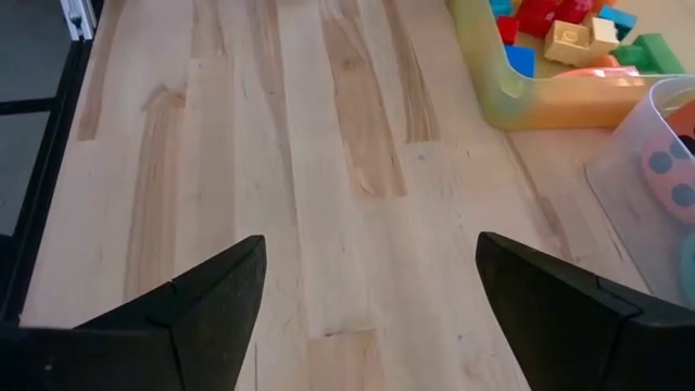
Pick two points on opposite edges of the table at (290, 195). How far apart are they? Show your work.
Real size ~ 42.6 cm
Edge pixels: (54, 195), (593, 195)
Apparent size = 593 - 54 = 539 px
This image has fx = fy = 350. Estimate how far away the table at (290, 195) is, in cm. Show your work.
Depth = focal length * real size / apparent size = 350 * 42.6 / 539 = 27.7 cm
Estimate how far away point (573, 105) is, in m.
0.28
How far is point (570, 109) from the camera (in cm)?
28.4
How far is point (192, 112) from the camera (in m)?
0.31
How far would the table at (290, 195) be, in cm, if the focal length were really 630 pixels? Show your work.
Depth = focal length * real size / apparent size = 630 * 42.6 / 539 = 49.8 cm
